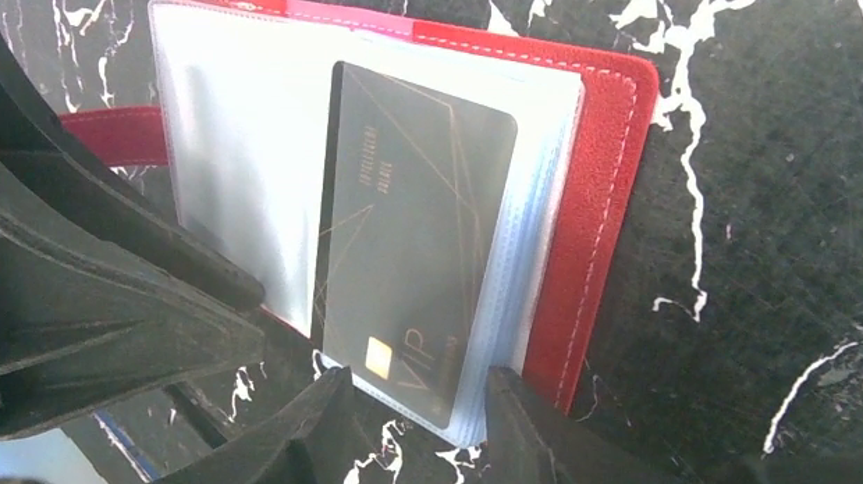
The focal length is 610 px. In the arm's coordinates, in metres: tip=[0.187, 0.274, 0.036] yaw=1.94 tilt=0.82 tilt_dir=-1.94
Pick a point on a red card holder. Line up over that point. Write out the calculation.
Red card holder: pixel (618, 78)
Where the gripper would land: (446, 361)
Error right in the picture ≈ 0.036 m
Error up in the picture ≈ 0.070 m
Picture right, in the arm's axes = (cos(yaw), sin(yaw)) = (cos(1.94), sin(1.94)) = (-0.361, 0.933)
Picture up, in the arm's axes = (-sin(yaw), cos(yaw)) = (-0.933, -0.361)
Move = error right · picture right + error up · picture up = 0.036 · (-0.361, 0.933) + 0.070 · (-0.933, -0.361) = (-0.078, 0.008) m
Target = tip + move = (0.187, 0.274) + (-0.078, 0.008) = (0.109, 0.282) m
Distance to move = √((-0.078)² + 0.008²) = 0.078 m
Already lined up (within 0.02 m)? 0.078 ≥ 0.02, so no
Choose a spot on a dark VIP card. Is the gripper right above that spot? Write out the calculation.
Dark VIP card: pixel (422, 145)
Where the gripper would land: (446, 361)
Error right in the picture ≈ -0.008 m
Error up in the picture ≈ 0.055 m
Picture right, in the arm's axes = (cos(yaw), sin(yaw)) = (cos(1.94), sin(1.94)) = (-0.361, 0.933)
Picture up, in the arm's axes = (-sin(yaw), cos(yaw)) = (-0.933, -0.361)
Move = error right · picture right + error up · picture up = -0.008 · (-0.361, 0.933) + 0.055 · (-0.933, -0.361) = (-0.048, -0.027) m
Target = tip + move = (0.187, 0.274) + (-0.048, -0.027) = (0.139, 0.247) m
Distance to move = √((-0.048)² + (-0.027)²) = 0.055 m
Lined up (within 0.02 m)? 0.055 ≥ 0.02, so no
